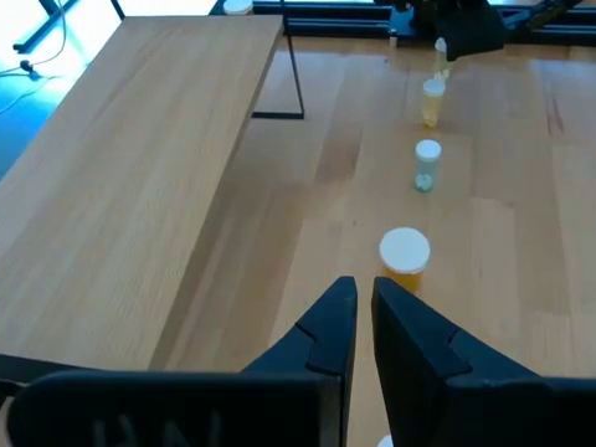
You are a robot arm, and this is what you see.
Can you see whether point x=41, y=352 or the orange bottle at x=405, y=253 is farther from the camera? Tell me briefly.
The orange bottle at x=405, y=253, by depth.

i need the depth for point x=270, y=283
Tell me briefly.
It's roughly 43.3 centimeters from the lens.

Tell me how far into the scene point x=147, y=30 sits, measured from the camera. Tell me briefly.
Maybe 47.1 centimeters.

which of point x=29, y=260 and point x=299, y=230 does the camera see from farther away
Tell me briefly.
Point x=299, y=230, by depth.

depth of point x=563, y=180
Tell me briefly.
It's roughly 44.6 centimeters from the lens.

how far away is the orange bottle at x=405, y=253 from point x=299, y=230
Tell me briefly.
Somewhere around 14.6 centimeters.

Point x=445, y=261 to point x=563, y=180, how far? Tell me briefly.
Straight line: 18.2 centimeters.

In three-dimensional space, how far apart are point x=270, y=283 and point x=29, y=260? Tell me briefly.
Just about 21.3 centimeters.

